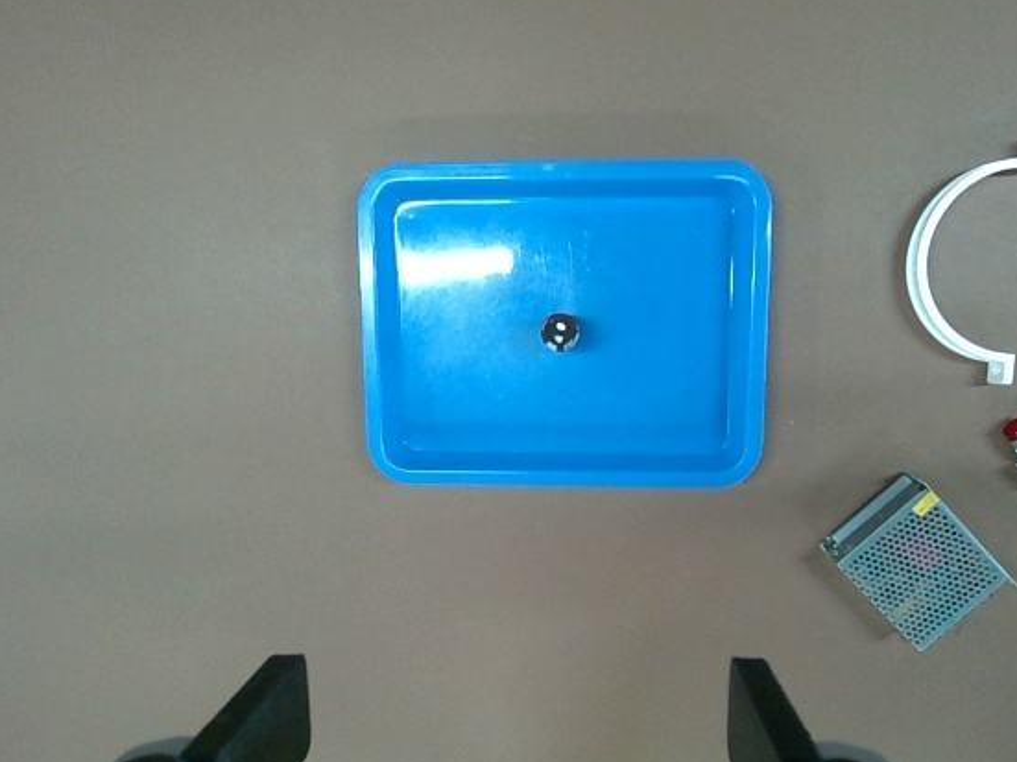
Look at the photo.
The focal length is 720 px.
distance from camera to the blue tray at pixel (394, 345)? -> 24.3in.
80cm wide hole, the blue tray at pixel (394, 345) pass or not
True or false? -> True.
